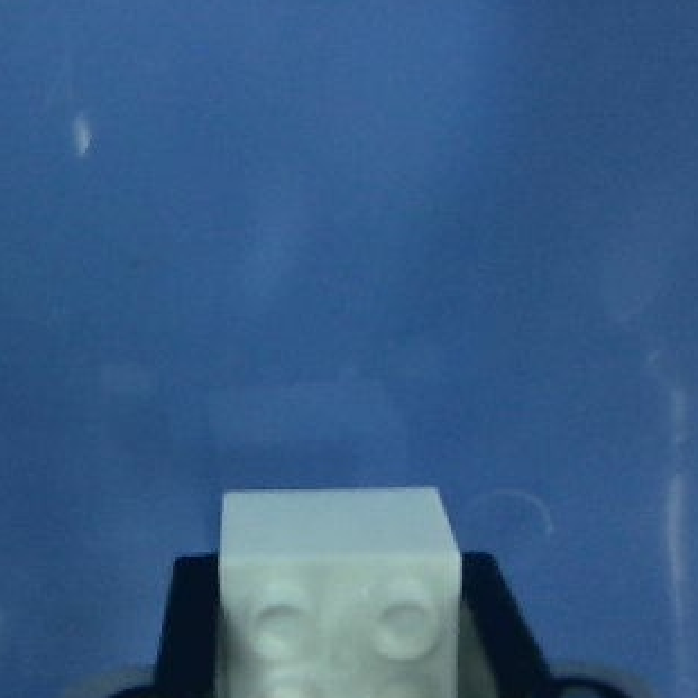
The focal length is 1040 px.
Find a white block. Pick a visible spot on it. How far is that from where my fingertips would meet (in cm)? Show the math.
Where the fingertips would meet: at (331, 619), depth: about 16.0 cm
White block: at (337, 577), depth: about 13.7 cm
Ahead = object depth - fingertip depth = 13.7 - 16.0 = -2.3 cm
Right of the fingertips: about -0.1 cm
Down from the fingertips: about -1.4 cm
Straight-line distance = sqrt(ahead^2 + right^2 + down^2) = sqrt((-2.3)^2 + (-0.1)^2 + (-1.4)^2) = 2.7 cm
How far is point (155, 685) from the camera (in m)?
0.12
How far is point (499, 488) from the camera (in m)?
0.17
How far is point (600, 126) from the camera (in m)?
0.15
